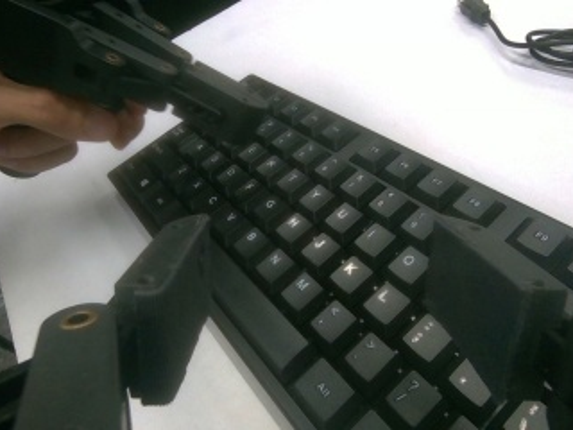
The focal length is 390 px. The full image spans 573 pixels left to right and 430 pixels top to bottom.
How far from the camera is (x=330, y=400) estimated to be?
0.434 feet

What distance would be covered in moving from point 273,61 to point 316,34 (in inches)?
1.95

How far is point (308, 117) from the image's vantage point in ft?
0.758

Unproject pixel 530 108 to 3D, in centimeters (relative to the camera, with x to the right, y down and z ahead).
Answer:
(14.2, -6.2, 22.5)

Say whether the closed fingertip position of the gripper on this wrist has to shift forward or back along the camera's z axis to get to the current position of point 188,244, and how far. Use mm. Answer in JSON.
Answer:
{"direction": "back", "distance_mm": 27}

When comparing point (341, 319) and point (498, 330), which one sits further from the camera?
point (341, 319)

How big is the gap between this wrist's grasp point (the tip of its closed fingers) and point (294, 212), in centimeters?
7.9

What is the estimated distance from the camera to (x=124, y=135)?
0.195 metres

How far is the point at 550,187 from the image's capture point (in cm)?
18.8

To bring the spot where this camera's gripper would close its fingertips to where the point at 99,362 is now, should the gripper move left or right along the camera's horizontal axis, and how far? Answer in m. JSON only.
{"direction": "left", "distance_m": 0.035}

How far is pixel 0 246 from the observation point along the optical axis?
10.30 inches

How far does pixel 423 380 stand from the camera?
12.8 cm

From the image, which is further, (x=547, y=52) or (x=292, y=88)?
(x=292, y=88)

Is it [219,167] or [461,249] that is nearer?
[461,249]

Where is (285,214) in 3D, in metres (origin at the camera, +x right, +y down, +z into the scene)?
(-0.001, 0.000, 0.192)

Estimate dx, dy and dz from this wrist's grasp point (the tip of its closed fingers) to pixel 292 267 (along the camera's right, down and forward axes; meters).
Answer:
(-0.005, 0.017, 0.058)

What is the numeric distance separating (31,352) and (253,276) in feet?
0.418

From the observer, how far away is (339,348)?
0.472ft

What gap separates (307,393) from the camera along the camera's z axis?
0.445 ft

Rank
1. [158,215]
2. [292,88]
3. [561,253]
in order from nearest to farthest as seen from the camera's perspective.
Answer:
[561,253], [158,215], [292,88]

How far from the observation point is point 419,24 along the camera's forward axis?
31.7 centimetres

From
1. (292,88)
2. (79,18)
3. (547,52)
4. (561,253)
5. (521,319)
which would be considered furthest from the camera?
(292,88)

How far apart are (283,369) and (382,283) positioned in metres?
0.051

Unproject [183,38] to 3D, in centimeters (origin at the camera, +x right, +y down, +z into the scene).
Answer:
(-10.9, -18.7, 41.0)

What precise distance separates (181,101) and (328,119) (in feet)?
0.292

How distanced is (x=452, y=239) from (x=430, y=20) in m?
0.294

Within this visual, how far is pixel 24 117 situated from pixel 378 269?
167 millimetres
